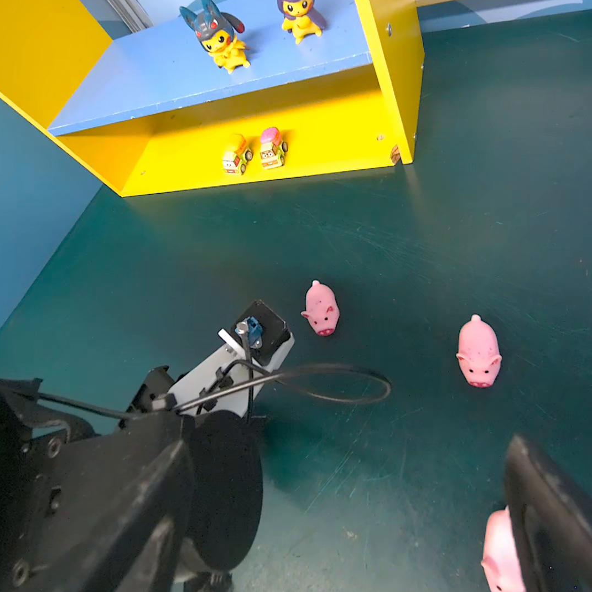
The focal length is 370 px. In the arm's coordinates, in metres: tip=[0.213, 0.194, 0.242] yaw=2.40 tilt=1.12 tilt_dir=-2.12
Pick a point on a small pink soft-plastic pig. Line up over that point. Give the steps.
Small pink soft-plastic pig: at (322, 309)
Where the gripper would land: (450, 514)
Gap right in the image ≈ -0.094 m
Gap up in the image ≈ 0.158 m
Image right, in the arm's axes = (cos(yaw), sin(yaw)) = (cos(2.40), sin(2.40)) = (-0.737, 0.675)
Image up, in the arm's axes = (-sin(yaw), cos(yaw)) = (-0.675, -0.737)
Move = gap right × image right + gap up × image up = -0.094 × (-0.737, 0.675) + 0.158 × (-0.675, -0.737) = (-0.037, -0.180) m
Goal = tip + move = (0.213, 0.194) + (-0.037, -0.180) = (0.176, 0.014) m
Length of the move = √((-0.037)² + (-0.180)²) = 0.184 m
Lined up before the move (within 0.02 m)? 0.184 ≥ 0.02, so no
